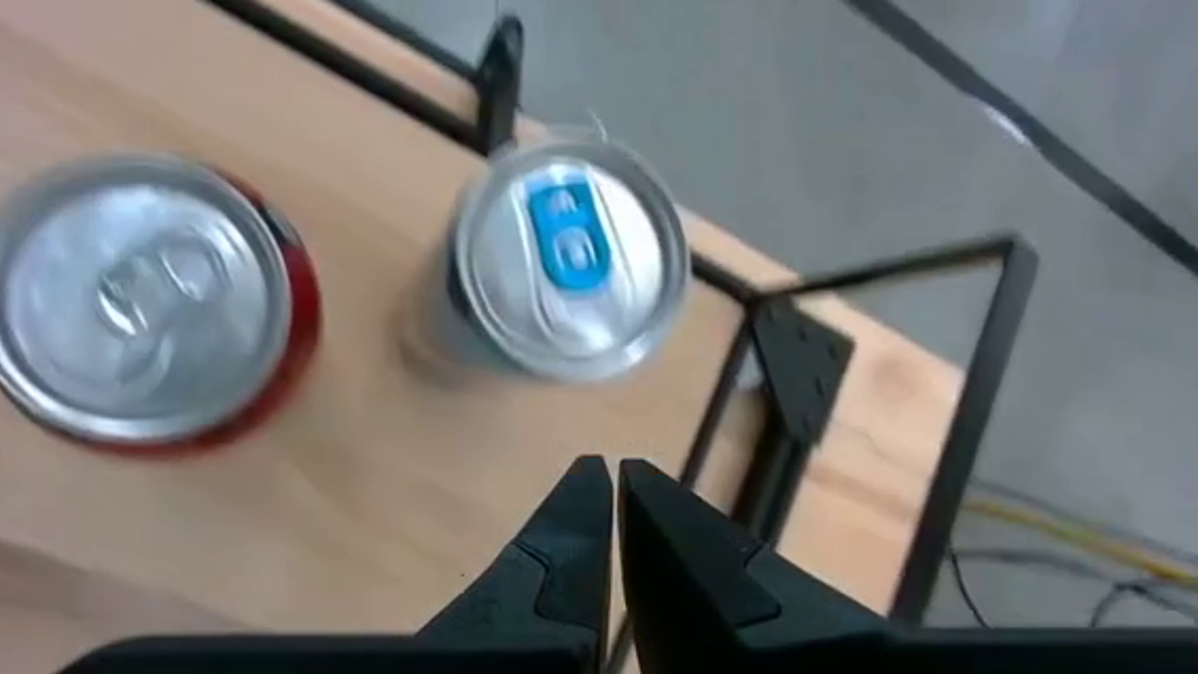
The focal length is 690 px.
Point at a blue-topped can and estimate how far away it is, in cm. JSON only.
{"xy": [569, 253], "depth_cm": 14.4}
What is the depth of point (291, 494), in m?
0.251
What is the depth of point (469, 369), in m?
0.273
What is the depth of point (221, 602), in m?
0.244
